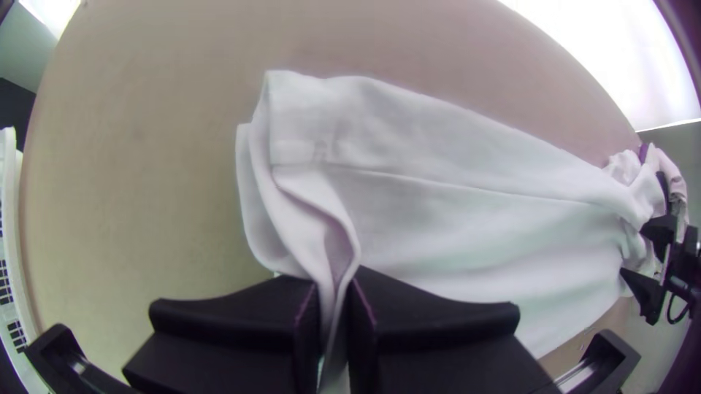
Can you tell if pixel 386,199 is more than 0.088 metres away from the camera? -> yes
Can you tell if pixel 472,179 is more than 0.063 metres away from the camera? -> yes
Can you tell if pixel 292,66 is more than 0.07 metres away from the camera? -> yes
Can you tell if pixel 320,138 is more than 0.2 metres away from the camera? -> no
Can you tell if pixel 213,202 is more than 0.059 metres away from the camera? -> yes
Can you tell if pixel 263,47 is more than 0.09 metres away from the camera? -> yes
